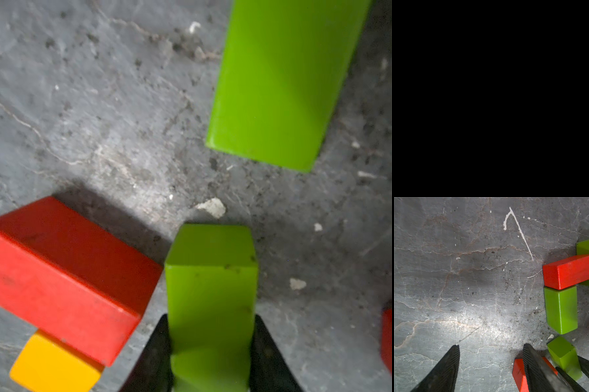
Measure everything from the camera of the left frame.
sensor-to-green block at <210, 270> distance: 0.070 meters
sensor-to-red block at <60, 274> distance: 0.075 meters
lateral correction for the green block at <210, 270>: 0.002 meters left
